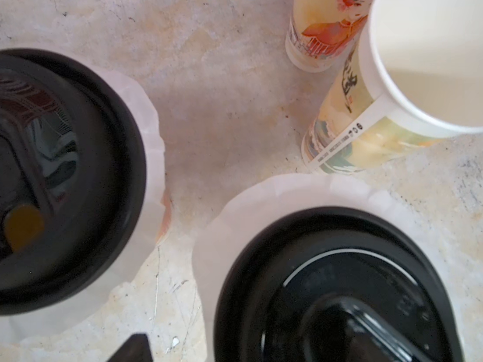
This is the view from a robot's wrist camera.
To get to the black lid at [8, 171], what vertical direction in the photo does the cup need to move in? down
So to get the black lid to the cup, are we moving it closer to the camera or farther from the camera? farther
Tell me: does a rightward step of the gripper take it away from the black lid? Yes
